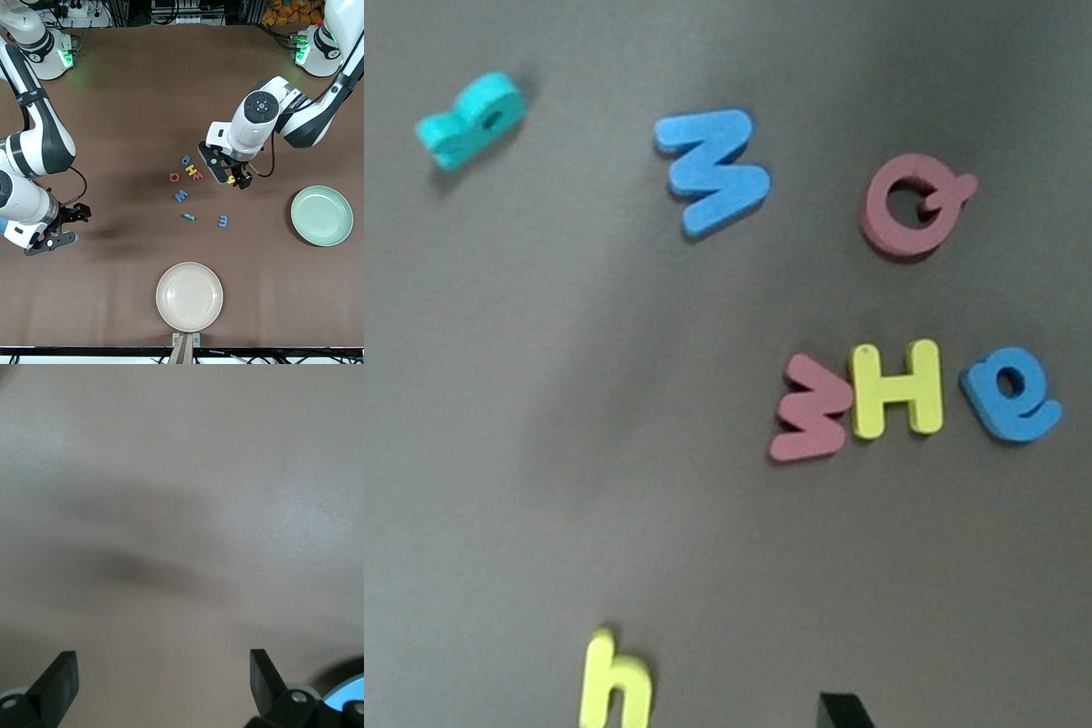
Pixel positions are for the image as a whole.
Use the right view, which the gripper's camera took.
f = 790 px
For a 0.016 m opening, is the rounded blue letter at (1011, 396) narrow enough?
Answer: no
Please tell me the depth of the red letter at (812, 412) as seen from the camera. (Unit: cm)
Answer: About 26.6 cm.
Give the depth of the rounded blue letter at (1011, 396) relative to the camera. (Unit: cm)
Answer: Approximately 27.5 cm.
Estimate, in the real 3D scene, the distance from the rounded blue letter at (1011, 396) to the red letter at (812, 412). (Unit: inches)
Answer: Estimated: 2.9 in.
